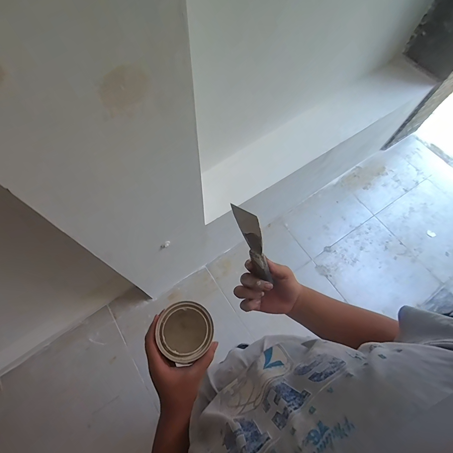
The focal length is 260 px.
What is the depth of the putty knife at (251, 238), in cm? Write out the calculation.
Edge pixels: (242, 209), (268, 282)
Actual span across the view ~ 11.9 cm
Apparent span = sqrt((268 - 242)**2 + (282 - 209)**2) = 77 px
Distance = focal length * actual span / apparent span = 260 * 11.9 / 77 = 40.2 cm
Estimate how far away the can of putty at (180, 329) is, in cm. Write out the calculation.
Edge pixels: (185, 300), (185, 367)
Actual span across the view ~ 12.7 cm
Apparent span = 367 - 300 = 67 px
Distance = focal length * actual span / apparent span = 260 * 12.7 / 67 = 49.3 cm
